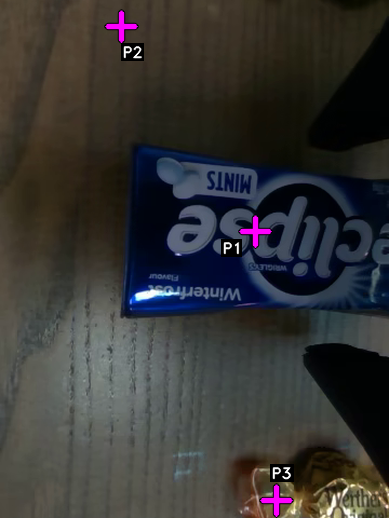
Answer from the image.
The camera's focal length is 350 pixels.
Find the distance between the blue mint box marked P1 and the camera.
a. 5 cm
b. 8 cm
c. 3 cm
b

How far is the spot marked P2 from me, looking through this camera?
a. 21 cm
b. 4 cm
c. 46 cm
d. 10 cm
d

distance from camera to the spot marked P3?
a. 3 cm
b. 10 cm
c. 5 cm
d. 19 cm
b

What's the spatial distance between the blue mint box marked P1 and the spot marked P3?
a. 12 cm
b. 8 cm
b

